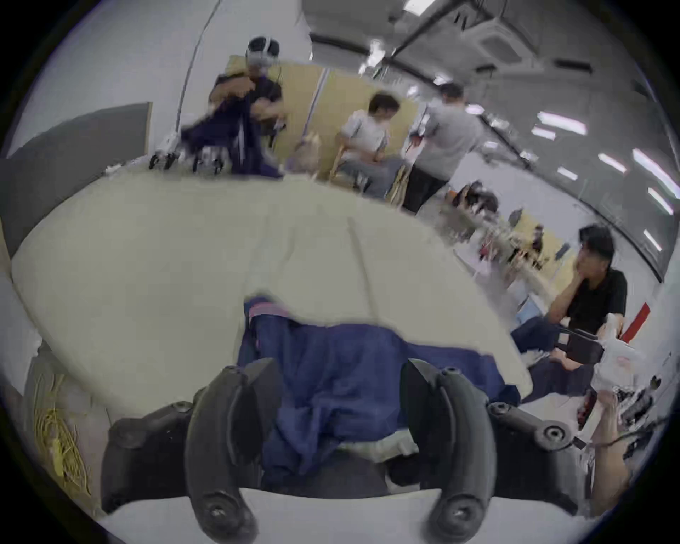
What distance separates the surface at 200,358 from the surface at 367,112? Answer: Around 199.7 centimeters
Give the depth of the surface at 293,253 relative to the camera. Answer: Around 51.2 centimeters
What distance separates the surface at 312,305 from the camera? Answer: Around 40.5 centimeters
How far off is the surface at 312,305 from the surface at 218,290? Answer: Around 19.0 centimeters
Distance of the surface at 340,226 from the lens? Answer: Around 73.4 centimeters
How distant is the surface at 339,115 from the surface at 293,253? Answer: Around 185.0 centimeters
Between the surface at 200,358 and the surface at 339,115, what's closest to the camera? Answer: The surface at 200,358
